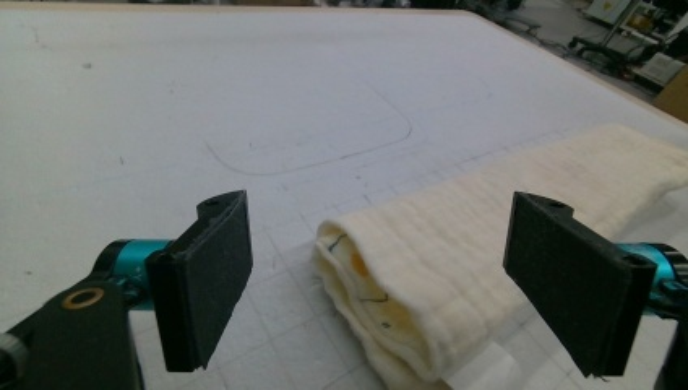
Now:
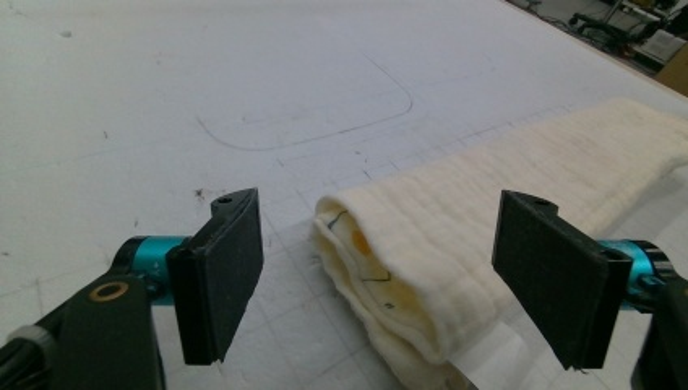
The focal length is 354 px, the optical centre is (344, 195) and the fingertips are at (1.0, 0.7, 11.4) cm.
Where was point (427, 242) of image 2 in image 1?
[422, 265]
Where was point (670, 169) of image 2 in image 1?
[662, 194]
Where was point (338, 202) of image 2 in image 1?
[338, 226]
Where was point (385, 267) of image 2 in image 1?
[382, 288]
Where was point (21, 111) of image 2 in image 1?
[45, 138]
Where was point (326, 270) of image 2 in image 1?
[327, 291]
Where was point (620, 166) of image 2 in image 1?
[611, 191]
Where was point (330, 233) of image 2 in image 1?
[330, 255]
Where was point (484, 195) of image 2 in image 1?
[477, 220]
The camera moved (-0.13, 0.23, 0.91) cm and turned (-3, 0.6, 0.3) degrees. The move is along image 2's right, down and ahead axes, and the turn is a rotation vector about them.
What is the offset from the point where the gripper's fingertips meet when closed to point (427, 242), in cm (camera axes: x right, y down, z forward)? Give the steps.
Same point in image 1: (422, 265)
Lens distortion: small
Without the rotation = (422, 265) rotated by (3, -0.6, -0.3) degrees = (418, 245)
Shift in x = 418 - 427 = -9 px, too small to triangulate
Depth by eye: about 12.3 cm
Right of the camera = (x - centre x) * depth / focal length = (427 - 344) * 12.3 / 354 = 2.9 cm
Down from the camera = (y - centre y) * depth / focal length = (242 - 195) * 12.3 / 354 = 1.6 cm
Offset = (right, down, depth) - fingertips = (2.9, 1.6, 12.3) - (1.0, 0.7, 11.4) = (1.9, 0.9, 0.9) cm
Would closing now pinch that exact spot? maybe
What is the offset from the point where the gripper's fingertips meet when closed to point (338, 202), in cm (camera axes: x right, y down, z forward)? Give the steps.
Same point in image 1: (338, 226)
Lens distortion: small
Without the rotation = (338, 226) rotated by (3, -0.6, -0.3) degrees = (334, 207)
Shift in y = 207 - 202 = 5 px, too small to triangulate
Depth by eye: about 12.7 cm
Right of the camera = (x - centre x) * depth / focal length = (338 - 344) * 12.7 / 354 = -0.2 cm
Down from the camera = (y - centre y) * depth / focal length = (202 - 195) * 12.7 / 354 = 0.3 cm
Offset = (right, down, depth) - fingertips = (-0.2, 0.3, 12.7) - (1.0, 0.7, 11.4) = (-1.2, -0.4, 1.3) cm
Would closing now pinch that exact spot? maybe
